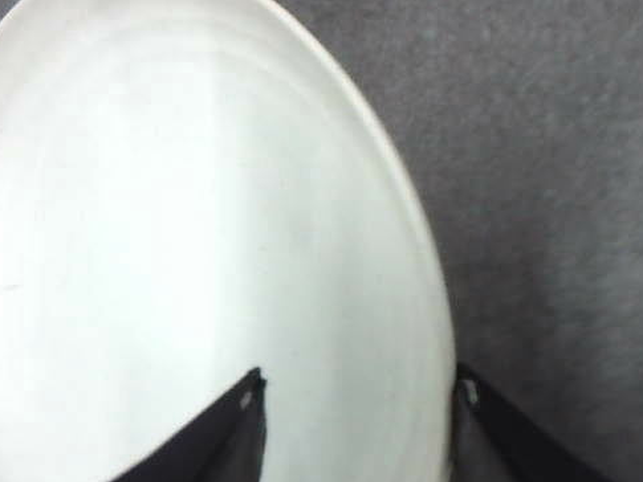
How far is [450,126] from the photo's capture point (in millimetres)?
148

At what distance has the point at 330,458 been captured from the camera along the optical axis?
0.158 metres

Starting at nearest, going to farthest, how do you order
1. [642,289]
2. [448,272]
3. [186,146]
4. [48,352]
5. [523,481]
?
[523,481] → [642,289] → [448,272] → [186,146] → [48,352]

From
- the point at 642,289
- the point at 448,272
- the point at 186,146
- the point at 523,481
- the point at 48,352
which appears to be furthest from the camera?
the point at 48,352

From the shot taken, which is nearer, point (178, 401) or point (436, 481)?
point (436, 481)

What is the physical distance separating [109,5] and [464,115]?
109 mm

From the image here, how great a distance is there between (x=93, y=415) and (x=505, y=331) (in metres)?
0.150

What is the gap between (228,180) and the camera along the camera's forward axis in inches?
6.99

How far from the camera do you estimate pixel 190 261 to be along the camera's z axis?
0.189 meters

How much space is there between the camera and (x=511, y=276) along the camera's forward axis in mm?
142

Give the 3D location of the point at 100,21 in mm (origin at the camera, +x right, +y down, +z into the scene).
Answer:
(-66, -66, 186)

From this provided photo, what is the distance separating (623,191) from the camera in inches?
5.08

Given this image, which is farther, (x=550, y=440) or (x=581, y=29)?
(x=581, y=29)

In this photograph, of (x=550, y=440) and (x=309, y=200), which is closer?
(x=550, y=440)

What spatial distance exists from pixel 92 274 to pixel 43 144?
0.047 meters

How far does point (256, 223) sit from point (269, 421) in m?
0.056

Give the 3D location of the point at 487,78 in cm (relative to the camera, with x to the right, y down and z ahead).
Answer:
(4.0, -3.9, 14.3)

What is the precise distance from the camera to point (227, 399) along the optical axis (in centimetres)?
11.0

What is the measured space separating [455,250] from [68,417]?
6.17 inches

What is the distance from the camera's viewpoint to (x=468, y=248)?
0.147 meters

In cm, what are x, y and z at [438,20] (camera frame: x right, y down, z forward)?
(2.9, -5.5, 14.9)

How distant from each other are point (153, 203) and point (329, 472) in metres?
0.099

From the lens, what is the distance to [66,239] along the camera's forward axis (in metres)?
0.218
